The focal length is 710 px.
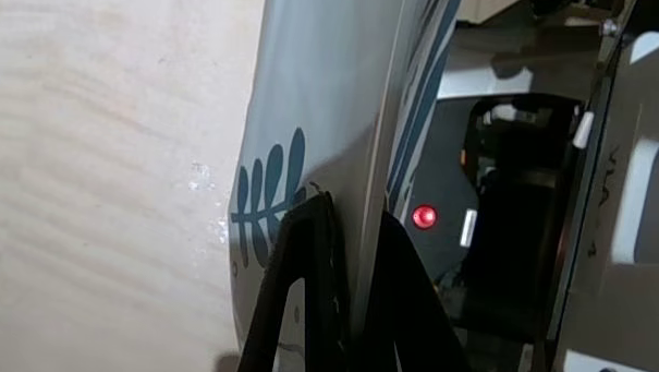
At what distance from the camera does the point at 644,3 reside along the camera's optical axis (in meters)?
0.40

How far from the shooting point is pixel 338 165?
0.12 m

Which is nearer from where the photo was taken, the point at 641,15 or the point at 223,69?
the point at 223,69

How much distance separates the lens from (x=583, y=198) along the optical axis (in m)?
0.41

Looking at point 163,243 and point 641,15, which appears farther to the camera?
point 641,15

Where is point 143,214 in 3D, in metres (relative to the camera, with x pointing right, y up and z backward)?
(-0.077, -0.012, -0.290)

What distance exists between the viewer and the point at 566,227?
1.391ft

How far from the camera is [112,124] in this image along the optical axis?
0.958ft

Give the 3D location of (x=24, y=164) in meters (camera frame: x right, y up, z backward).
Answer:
(-0.127, 0.009, -0.290)

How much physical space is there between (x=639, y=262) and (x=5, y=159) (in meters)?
0.29

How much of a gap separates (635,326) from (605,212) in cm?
8.5

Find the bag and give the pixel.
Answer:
[341, 6]

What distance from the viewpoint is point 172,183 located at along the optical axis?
0.955 ft

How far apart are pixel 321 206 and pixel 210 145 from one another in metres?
0.18

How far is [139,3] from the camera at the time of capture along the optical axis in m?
0.30

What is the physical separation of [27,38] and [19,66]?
0.039ft

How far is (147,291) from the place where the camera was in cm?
28.7

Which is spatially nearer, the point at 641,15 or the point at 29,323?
the point at 29,323
